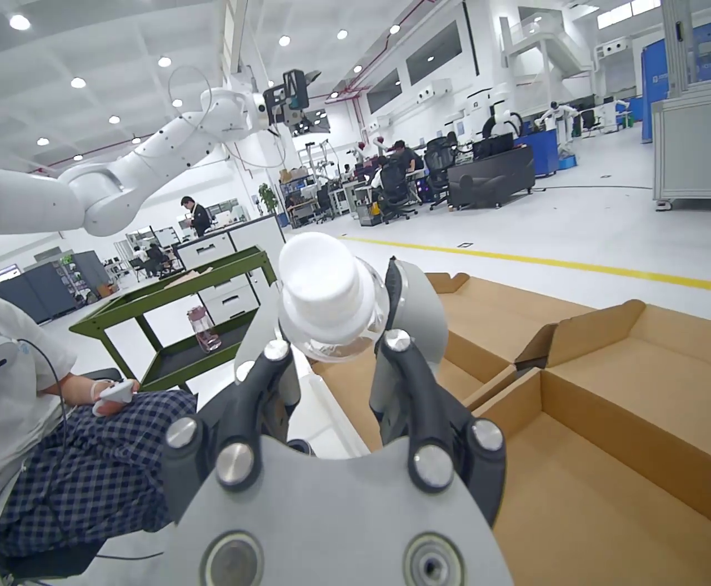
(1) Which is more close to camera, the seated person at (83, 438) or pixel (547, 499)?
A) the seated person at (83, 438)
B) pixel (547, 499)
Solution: B
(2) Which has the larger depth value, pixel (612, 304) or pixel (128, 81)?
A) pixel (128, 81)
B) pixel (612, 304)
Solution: A
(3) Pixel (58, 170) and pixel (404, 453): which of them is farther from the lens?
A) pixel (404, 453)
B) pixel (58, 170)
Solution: B
